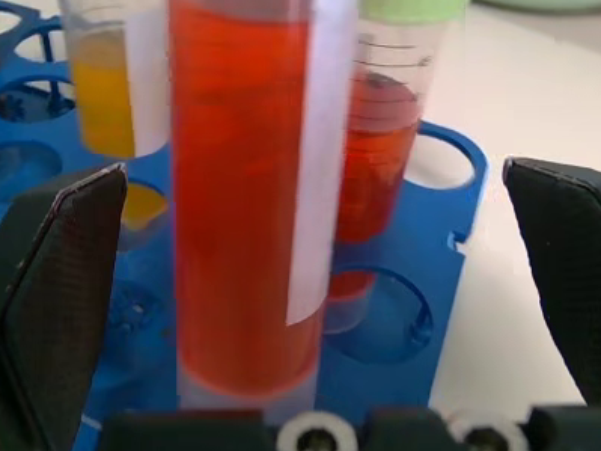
Report the depth value at the spot at pixel <558, 42>.
a: 364 millimetres
b: 196 millimetres
a
Estimate depth: the spot at pixel <386, 249>.
a: 454 millimetres
b: 265 millimetres
c: 155 millimetres
c
which is nearer, the spot at pixel <192, 389> or the spot at pixel <112, 145>
a: the spot at pixel <192, 389>
b: the spot at pixel <112, 145>
a
Compared to the spot at pixel <597, 367>, how much farther from the lens is the spot at pixel <317, 299>?
a: 42 millimetres
b: 28 millimetres
b
Looking at this photo, what's the depth of the spot at pixel <113, 83>?
a: 149 millimetres
b: 219 millimetres
c: 322 millimetres
d: 473 millimetres
a
Roughly how far is the spot at pixel <558, 42> from the spot at pixel <112, 145> in the actual scene?
a: 447 millimetres
b: 304 millimetres
c: 141 millimetres
d: 207 millimetres
b
